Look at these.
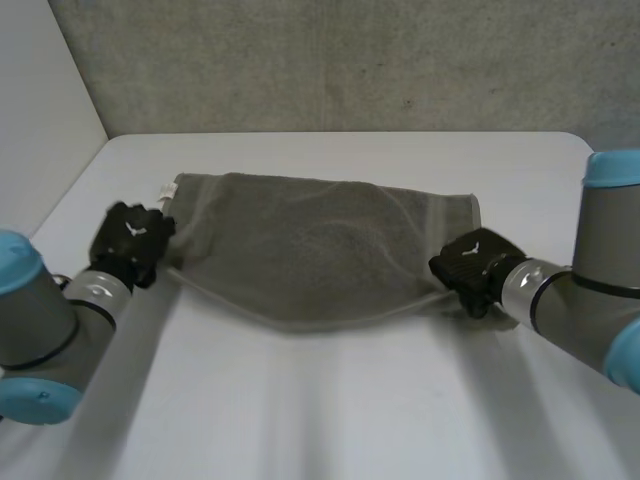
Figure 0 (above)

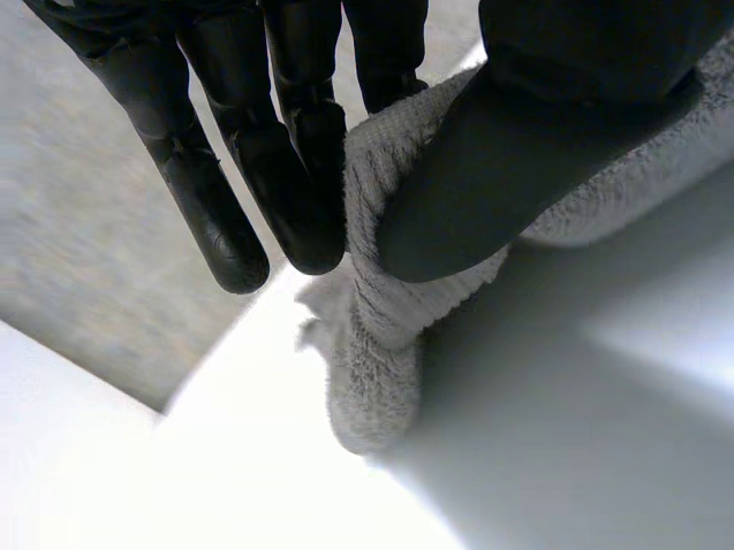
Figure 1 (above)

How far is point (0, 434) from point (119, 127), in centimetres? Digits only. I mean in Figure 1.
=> 36.3
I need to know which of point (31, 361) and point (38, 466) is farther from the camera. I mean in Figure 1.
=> point (31, 361)
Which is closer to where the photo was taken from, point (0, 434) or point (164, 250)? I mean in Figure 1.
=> point (0, 434)
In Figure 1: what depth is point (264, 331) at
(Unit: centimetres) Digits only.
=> 53.2
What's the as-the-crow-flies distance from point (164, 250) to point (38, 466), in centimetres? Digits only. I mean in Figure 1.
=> 28.2
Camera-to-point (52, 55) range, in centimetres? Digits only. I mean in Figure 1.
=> 52.4
